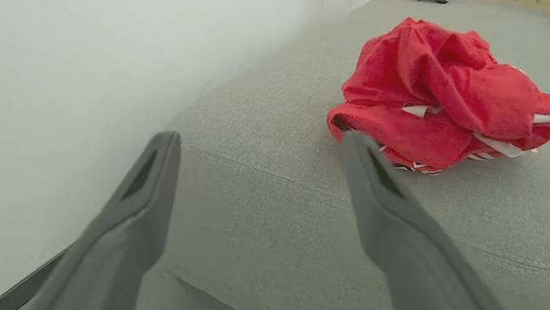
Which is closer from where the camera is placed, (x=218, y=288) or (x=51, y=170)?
(x=218, y=288)

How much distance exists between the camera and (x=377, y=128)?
0.427 meters

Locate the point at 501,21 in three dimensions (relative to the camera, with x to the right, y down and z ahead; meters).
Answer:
(0.555, -0.327, 0.964)

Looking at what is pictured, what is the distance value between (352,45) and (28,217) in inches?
26.79

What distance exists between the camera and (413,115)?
1.472ft

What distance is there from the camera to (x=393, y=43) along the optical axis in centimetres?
44.2

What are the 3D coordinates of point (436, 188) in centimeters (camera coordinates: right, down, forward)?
(17.4, 3.5, 44.7)

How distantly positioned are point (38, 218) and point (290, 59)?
1.805 ft

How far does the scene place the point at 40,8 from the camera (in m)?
0.621

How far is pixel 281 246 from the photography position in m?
0.503

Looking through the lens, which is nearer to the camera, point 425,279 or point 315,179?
point 425,279

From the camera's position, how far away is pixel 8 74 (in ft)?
2.021

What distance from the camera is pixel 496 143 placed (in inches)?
17.27

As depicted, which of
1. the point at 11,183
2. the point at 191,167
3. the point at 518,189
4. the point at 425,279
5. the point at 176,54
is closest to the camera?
the point at 425,279

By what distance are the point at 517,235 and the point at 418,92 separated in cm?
17.1

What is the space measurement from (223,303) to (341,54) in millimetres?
474

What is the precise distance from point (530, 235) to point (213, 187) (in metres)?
0.361

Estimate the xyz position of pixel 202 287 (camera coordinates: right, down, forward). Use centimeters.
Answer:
(-11.0, 19.8, 63.1)

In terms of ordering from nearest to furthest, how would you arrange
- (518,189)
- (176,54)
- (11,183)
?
(518,189) < (11,183) < (176,54)

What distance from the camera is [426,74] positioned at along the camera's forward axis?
1.359 ft

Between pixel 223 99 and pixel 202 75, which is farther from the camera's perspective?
pixel 202 75

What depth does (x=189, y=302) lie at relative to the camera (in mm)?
779

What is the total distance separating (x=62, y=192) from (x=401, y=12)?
34.19 inches
